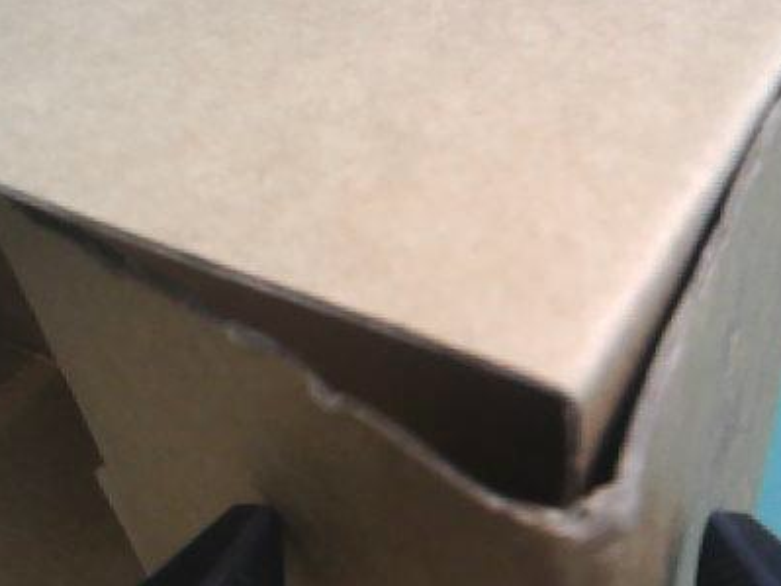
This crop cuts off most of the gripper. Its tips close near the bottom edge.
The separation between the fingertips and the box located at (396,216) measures 2in.
